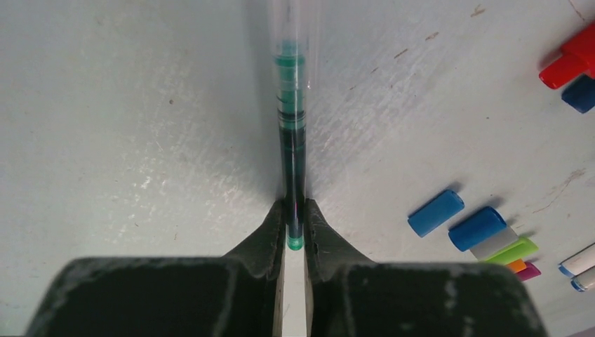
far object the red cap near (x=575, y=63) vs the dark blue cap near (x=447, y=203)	the dark blue cap
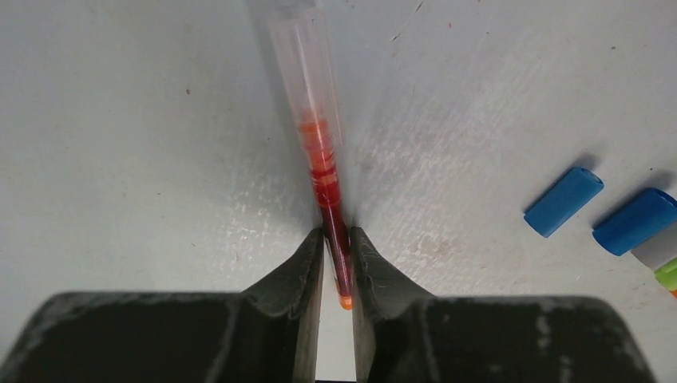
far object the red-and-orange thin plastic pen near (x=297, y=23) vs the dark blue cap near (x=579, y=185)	the dark blue cap
